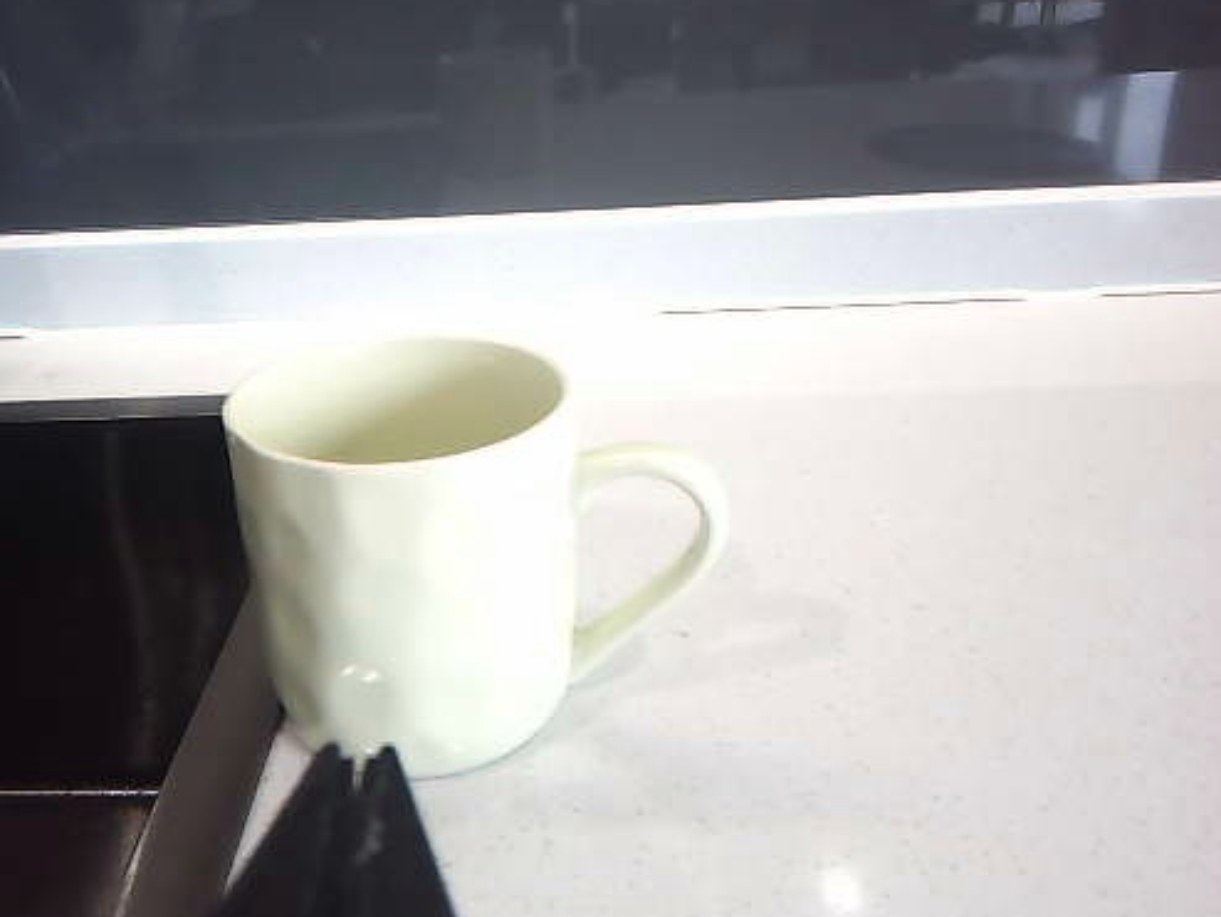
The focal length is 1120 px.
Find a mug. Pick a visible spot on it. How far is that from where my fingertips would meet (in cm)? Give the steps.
Where the fingertips would meet: pixel (364, 794), depth ≈ 9.6 cm
Mug: pixel (414, 483), depth ≈ 24.6 cm
Forward = object depth - fingertip depth = 24.6 - 9.6 = 15.0 cm
Right of the fingertips ≈ -0.3 cm
Down from the fingertips ≈ -1.0 cm
Distance = √(forward² + right² + down²) = √(15.0² + (-0.3)² + (-1.0)²) = 15.0 cm
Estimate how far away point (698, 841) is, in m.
0.259
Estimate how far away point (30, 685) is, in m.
0.540
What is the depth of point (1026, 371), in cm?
50.6
